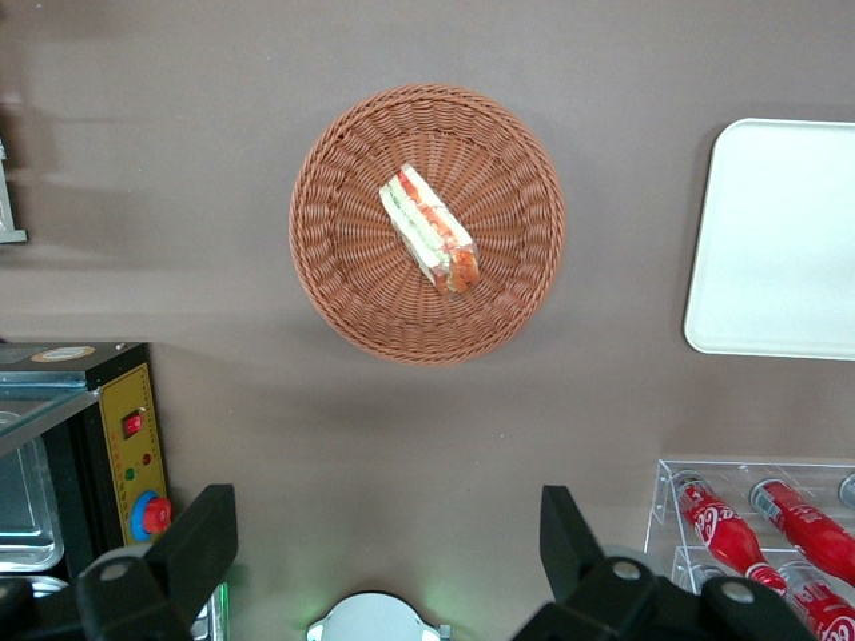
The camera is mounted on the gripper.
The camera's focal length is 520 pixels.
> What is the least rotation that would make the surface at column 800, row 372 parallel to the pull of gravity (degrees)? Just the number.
90
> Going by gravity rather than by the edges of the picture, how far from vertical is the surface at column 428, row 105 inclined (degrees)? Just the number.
36
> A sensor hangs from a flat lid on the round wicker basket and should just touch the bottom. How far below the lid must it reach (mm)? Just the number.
44
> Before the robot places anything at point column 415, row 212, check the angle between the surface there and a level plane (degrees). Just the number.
51
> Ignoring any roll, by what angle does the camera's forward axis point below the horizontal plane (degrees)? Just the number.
77
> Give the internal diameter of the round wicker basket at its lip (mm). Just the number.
275
